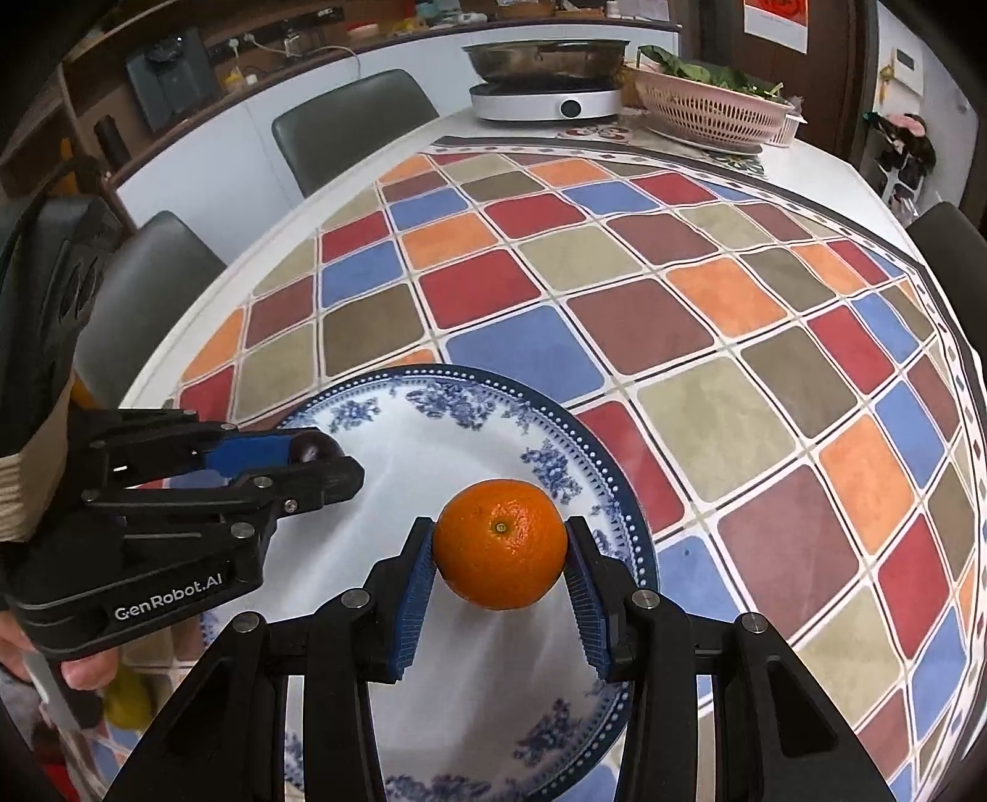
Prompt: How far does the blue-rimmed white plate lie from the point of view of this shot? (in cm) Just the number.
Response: 11.3

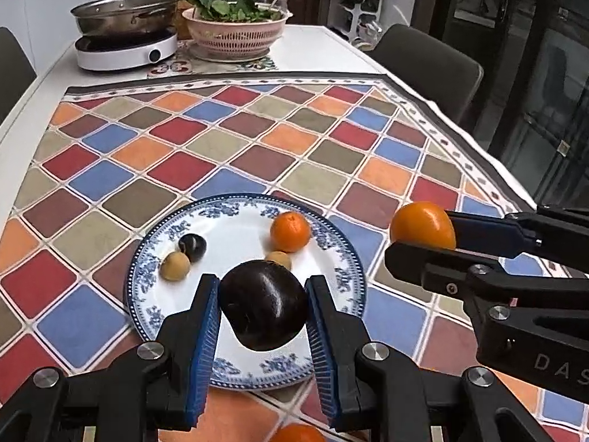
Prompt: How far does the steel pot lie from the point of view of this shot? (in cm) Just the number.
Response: 61.9

